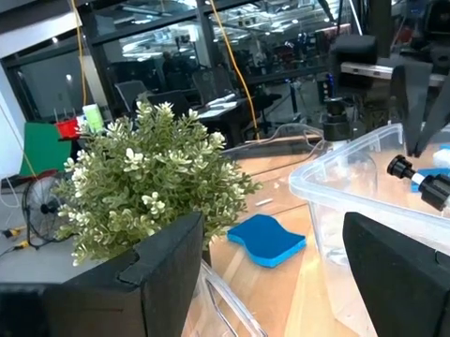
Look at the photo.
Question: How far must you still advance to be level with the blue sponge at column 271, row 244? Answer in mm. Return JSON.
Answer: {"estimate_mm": 253}

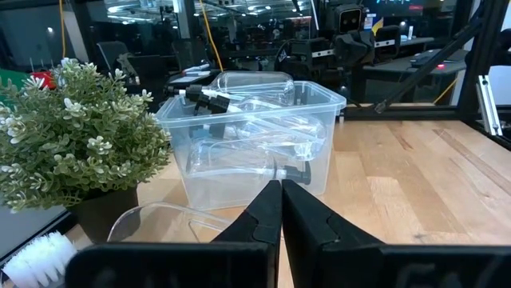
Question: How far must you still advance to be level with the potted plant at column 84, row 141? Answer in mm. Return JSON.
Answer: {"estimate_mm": 152}

